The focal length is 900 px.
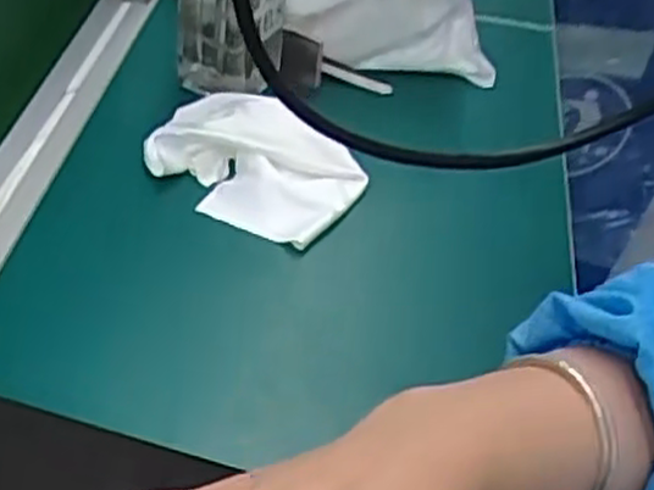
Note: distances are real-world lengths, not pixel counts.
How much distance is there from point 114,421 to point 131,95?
0.233 m

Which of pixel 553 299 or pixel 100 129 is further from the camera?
pixel 100 129

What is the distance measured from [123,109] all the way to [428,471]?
34.9 centimetres

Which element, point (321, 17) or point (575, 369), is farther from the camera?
point (321, 17)

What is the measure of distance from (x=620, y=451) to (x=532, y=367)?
0.151 feet

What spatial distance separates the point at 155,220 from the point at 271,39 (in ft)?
0.519

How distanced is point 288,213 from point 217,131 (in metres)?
0.068

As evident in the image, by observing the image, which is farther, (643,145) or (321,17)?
(643,145)

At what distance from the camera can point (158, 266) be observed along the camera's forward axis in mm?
480

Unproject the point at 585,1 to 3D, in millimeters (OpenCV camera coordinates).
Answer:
(292, -277, 1085)

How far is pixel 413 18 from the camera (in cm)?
60.2

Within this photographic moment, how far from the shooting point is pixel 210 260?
0.487m

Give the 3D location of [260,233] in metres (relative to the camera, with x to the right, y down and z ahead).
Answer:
(-0.037, -0.006, 0.497)

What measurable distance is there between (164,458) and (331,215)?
0.182 m

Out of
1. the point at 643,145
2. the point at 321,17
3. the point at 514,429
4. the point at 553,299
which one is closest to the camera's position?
the point at 514,429

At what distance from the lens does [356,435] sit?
336mm

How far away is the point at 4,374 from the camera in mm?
436

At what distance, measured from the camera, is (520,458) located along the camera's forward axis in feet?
1.105

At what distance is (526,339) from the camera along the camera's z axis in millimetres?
413

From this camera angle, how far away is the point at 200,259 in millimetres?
487

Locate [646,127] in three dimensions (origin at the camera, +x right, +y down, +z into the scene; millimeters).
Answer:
(415, -152, 1239)

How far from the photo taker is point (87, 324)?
1.498 ft

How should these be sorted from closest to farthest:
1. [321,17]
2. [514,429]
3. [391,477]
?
1. [391,477]
2. [514,429]
3. [321,17]
